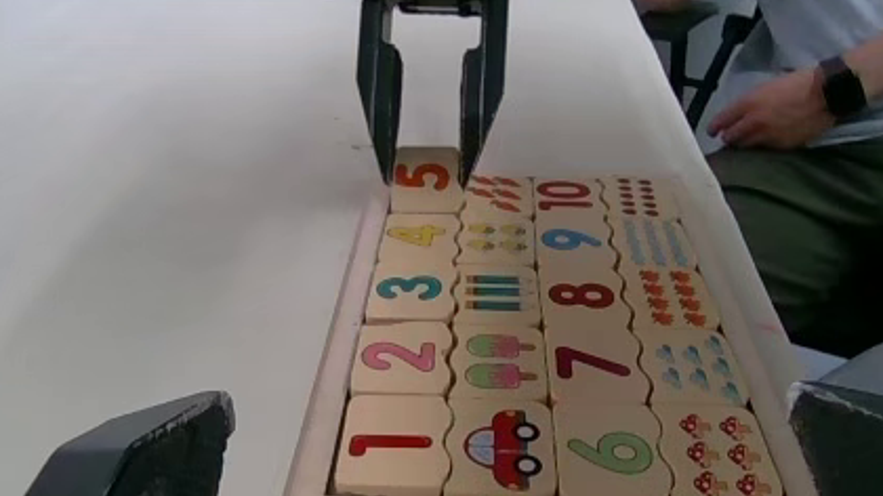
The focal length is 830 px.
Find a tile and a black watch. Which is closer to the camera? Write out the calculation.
Tile: at (389, 455), depth ≈ 21.5 cm
Black watch: at (844, 93), depth ≈ 90.2 cm
Comparison: 21.5 < 90.2
Closer to the camera: tile
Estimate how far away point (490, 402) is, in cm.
23.2
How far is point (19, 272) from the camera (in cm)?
29.0
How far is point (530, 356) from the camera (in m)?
0.25
